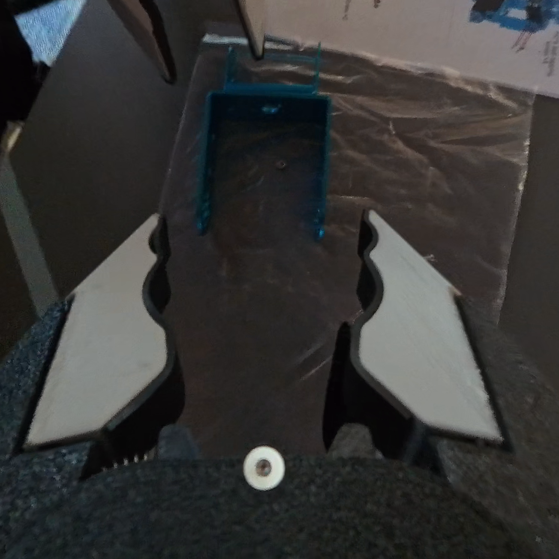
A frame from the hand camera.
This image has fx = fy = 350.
(1) Guess how far the bracket located at <302, 103> is from the lens.
Solution: 154 mm
(2) So how far away from us is pixel <73, 79> in this picture?
Solution: 168 mm
(3) Out of pixel <216, 63> and pixel <111, 389>, which is closer in?
Solution: pixel <111, 389>
(4) depth of pixel <492, 548>
Solution: 48 mm
(5) What's the distance to pixel <233, 182> from the camera position?
Solution: 171 mm
(6) Give the depth of pixel <478, 174> relative to the camera.
Solution: 175 mm
(7) is pixel <82, 203> further away than 100 mm from cam
Solution: yep
